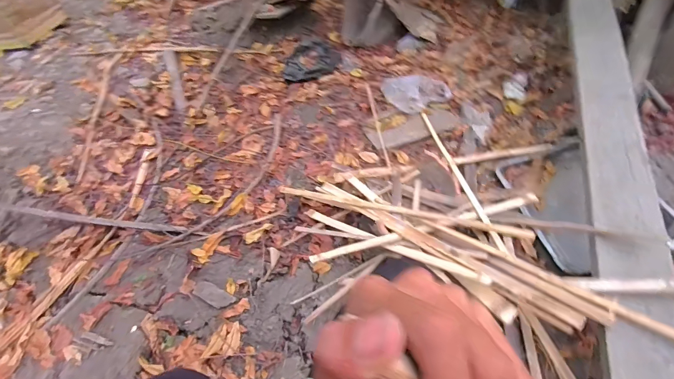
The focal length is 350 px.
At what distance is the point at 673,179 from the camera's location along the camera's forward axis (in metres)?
0.94

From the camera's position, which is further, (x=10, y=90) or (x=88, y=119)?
(x=10, y=90)

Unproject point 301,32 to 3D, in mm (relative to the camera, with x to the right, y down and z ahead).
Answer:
(-175, -781, 1745)

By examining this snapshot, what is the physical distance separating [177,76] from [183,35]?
0.28 meters

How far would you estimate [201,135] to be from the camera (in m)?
1.37

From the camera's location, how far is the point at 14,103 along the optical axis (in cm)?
147.7

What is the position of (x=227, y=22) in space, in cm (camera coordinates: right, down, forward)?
(-48.3, -73.8, 155.2)

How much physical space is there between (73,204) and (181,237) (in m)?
0.44

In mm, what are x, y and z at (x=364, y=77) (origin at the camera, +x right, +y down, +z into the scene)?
(118, -488, 1535)

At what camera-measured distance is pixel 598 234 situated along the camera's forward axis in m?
0.70

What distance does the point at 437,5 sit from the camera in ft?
6.23

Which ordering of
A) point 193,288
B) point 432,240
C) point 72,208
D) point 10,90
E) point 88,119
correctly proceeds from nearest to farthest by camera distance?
point 432,240
point 193,288
point 72,208
point 88,119
point 10,90

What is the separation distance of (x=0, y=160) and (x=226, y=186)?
2.933ft

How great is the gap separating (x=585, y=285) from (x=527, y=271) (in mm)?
95

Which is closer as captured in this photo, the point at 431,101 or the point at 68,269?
the point at 68,269

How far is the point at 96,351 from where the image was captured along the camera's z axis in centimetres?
92.5

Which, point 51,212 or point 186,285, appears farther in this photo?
point 51,212

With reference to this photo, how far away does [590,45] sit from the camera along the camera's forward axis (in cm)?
98.7

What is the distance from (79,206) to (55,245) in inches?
5.53

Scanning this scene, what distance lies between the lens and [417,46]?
1643mm

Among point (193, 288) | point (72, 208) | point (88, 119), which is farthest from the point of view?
point (88, 119)

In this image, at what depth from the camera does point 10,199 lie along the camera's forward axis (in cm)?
127.3

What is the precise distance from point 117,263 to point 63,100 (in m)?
0.84
